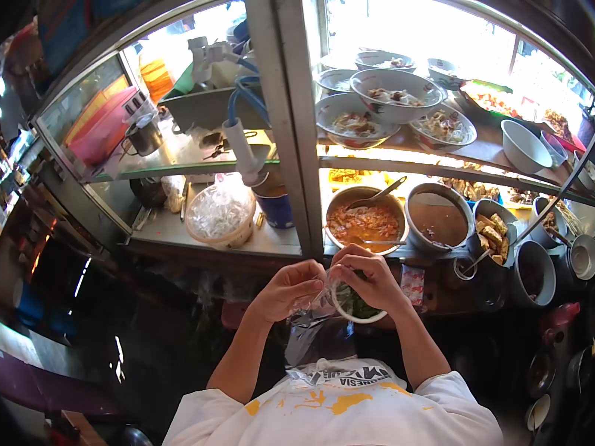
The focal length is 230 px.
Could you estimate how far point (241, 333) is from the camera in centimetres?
34.1

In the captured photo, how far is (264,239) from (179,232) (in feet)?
1.100

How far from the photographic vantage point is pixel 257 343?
34.5cm

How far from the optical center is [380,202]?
25.84 inches

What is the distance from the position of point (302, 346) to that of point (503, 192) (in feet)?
3.314

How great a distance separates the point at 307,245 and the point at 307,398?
396mm

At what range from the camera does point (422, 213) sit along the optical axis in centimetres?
60.8

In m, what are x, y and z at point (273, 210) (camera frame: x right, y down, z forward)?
(-0.071, -0.036, 0.671)

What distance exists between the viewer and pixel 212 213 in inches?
26.01

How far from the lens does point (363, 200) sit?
2.206 feet

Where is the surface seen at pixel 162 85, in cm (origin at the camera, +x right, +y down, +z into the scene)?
(-46.5, -46.6, 57.6)

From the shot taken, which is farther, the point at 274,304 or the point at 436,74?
the point at 436,74

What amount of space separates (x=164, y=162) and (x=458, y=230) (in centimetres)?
112.3

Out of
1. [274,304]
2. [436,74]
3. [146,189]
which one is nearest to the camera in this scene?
[274,304]

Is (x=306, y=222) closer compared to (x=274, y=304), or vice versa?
(x=274, y=304)

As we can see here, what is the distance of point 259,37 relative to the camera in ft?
0.631

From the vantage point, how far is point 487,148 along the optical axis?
0.355 metres

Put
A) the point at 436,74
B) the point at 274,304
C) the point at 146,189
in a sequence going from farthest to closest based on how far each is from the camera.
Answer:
1. the point at 146,189
2. the point at 436,74
3. the point at 274,304

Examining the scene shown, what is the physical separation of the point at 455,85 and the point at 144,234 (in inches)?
45.62

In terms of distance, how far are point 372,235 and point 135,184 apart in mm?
899

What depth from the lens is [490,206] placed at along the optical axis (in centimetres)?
59.2

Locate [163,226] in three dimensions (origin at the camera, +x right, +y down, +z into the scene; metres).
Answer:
(-0.528, 0.016, 0.792)

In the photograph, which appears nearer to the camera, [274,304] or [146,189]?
[274,304]
